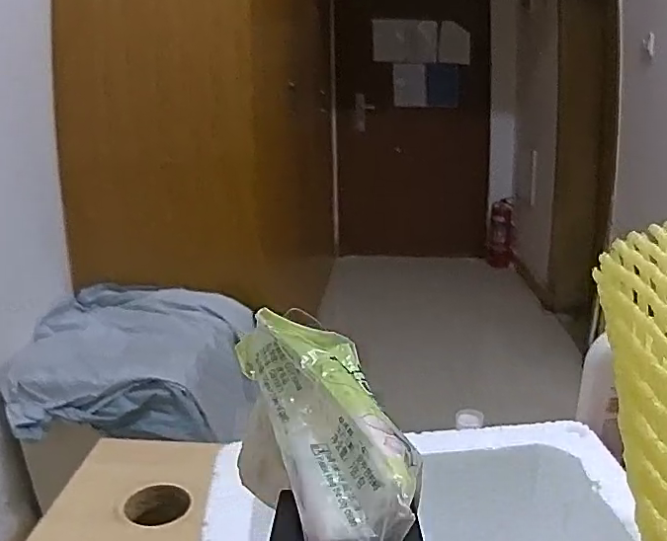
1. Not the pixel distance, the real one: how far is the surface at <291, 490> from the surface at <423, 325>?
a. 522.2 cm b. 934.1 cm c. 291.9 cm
c
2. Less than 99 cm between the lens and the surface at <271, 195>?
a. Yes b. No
b
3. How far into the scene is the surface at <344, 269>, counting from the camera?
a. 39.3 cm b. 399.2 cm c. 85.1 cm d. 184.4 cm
b
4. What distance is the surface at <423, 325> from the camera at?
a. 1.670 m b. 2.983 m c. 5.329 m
b
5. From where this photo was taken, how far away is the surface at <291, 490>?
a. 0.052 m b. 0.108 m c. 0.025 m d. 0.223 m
b
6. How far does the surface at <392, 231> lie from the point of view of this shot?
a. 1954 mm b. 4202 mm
b
